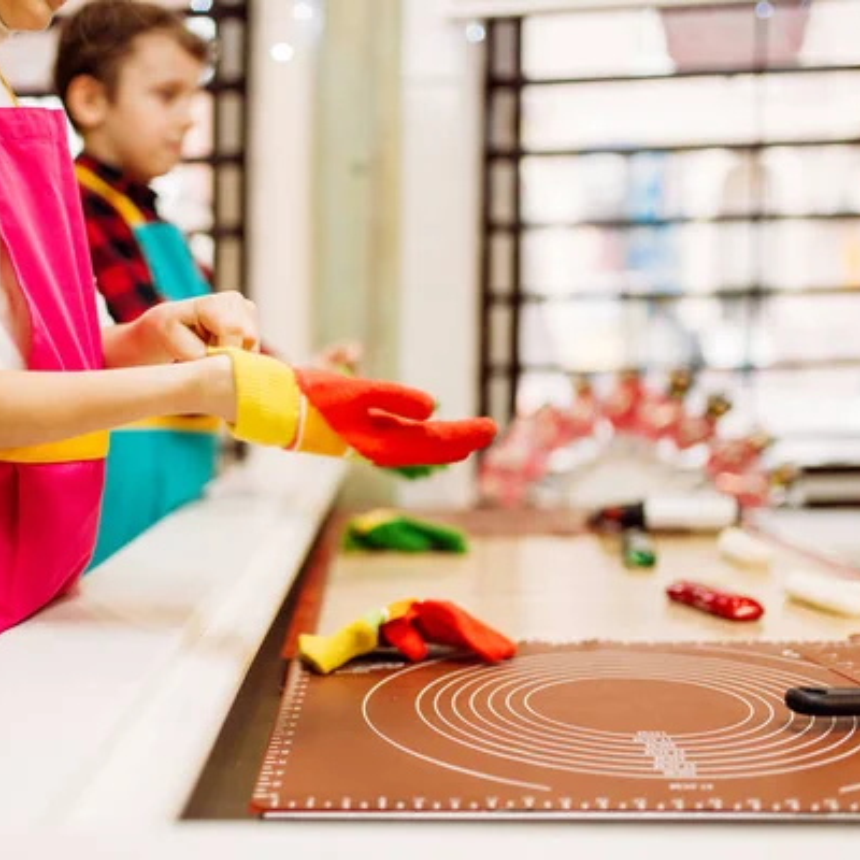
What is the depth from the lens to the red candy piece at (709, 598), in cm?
105.9
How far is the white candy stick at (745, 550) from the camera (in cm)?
135.1
